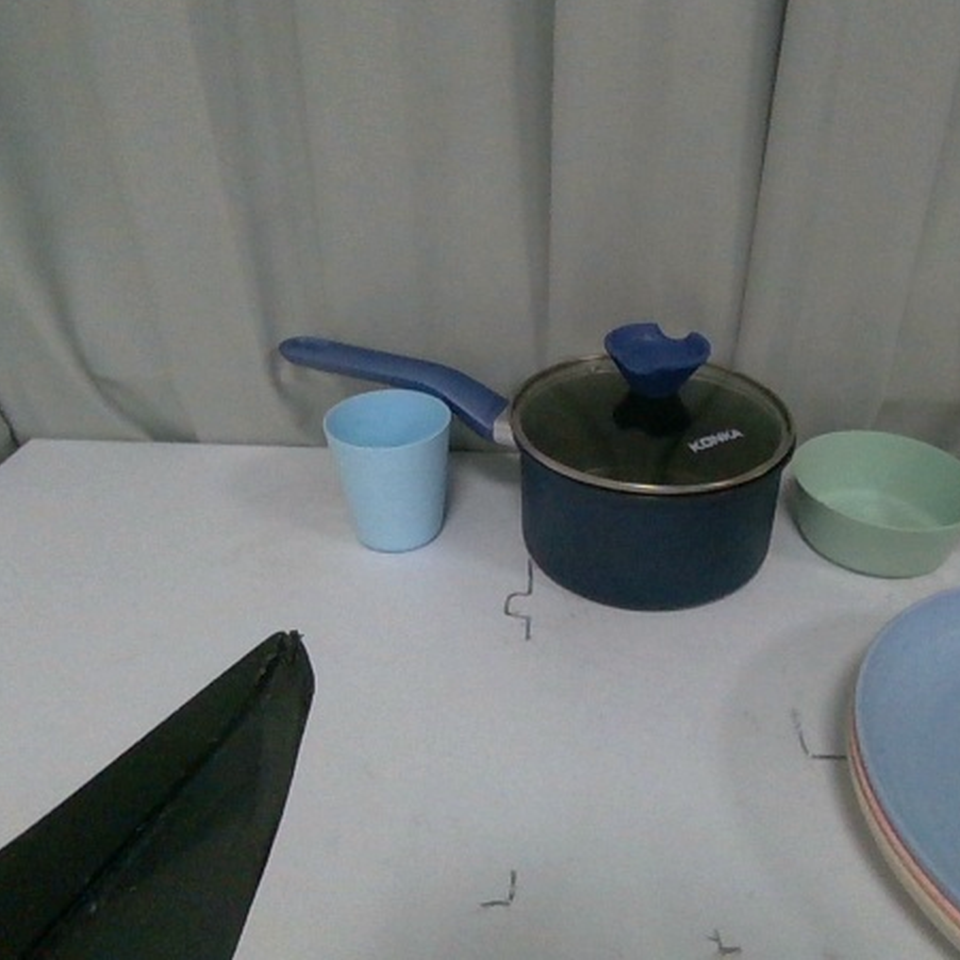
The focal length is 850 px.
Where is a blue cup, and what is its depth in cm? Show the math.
Position in the image: (375, 422)
Endpoints: (387, 390), (387, 550)
Apparent size = 550 − 390 = 160 px
Physical size ≈ 10.4 cm
Distance from the camera = focal length × physical size ÷ apparent size = 850 × 10.4 ÷ 160 = 55.2 cm
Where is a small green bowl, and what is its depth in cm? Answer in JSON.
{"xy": [886, 503], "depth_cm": 59.4}
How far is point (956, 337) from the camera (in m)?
0.584
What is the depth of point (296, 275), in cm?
56.4
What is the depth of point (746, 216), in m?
0.524
